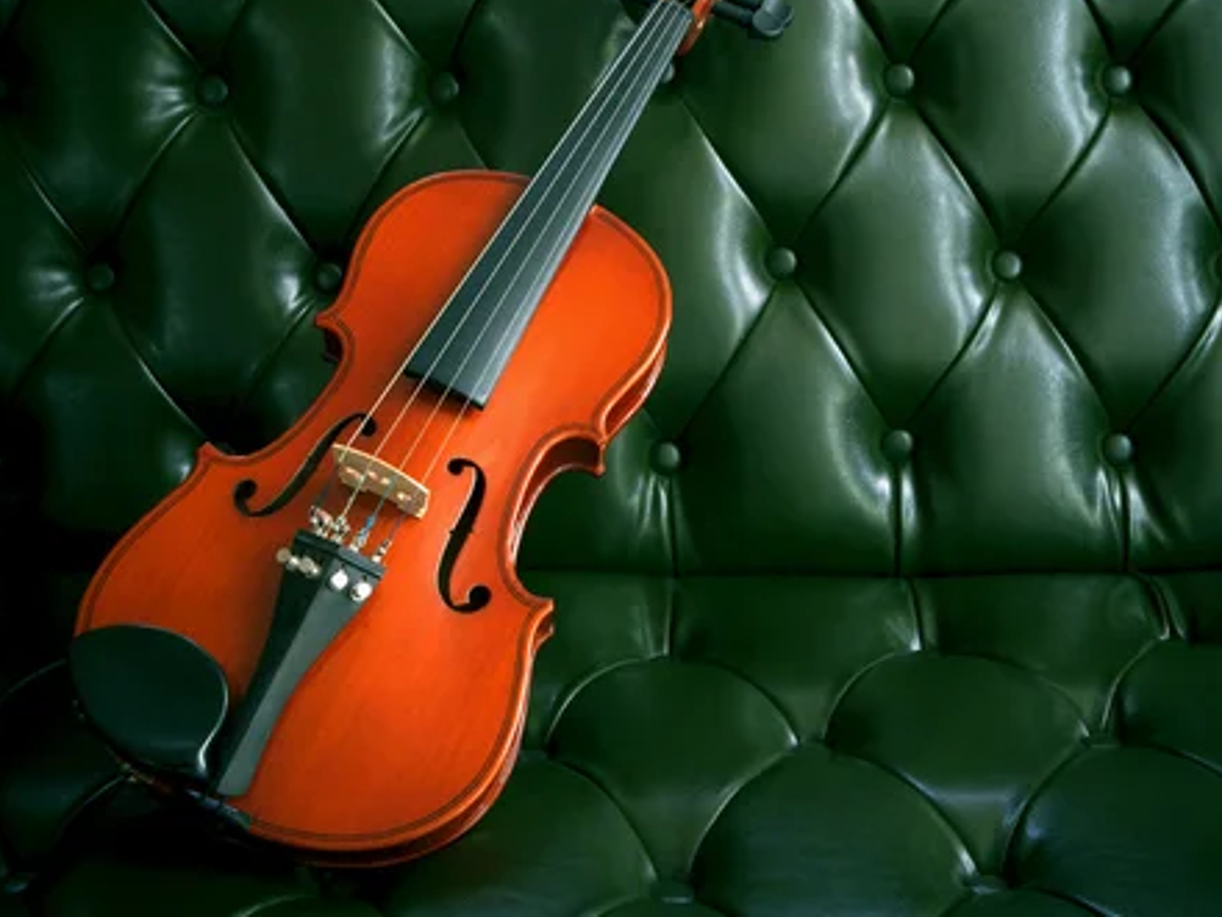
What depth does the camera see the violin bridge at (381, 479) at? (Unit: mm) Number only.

661

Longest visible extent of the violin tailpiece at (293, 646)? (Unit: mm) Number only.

106

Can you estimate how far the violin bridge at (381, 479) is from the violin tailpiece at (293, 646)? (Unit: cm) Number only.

7.6

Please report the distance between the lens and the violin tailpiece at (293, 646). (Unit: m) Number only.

0.622

